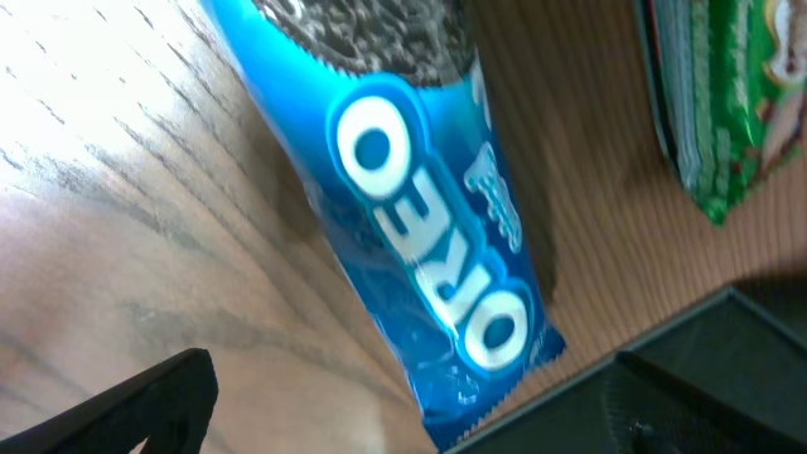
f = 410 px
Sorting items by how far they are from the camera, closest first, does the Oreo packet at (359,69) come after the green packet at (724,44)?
no
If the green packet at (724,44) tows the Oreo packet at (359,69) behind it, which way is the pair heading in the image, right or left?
right
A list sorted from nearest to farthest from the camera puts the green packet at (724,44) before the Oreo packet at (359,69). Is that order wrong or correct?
wrong
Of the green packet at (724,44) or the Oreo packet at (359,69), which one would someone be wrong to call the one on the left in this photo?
the green packet
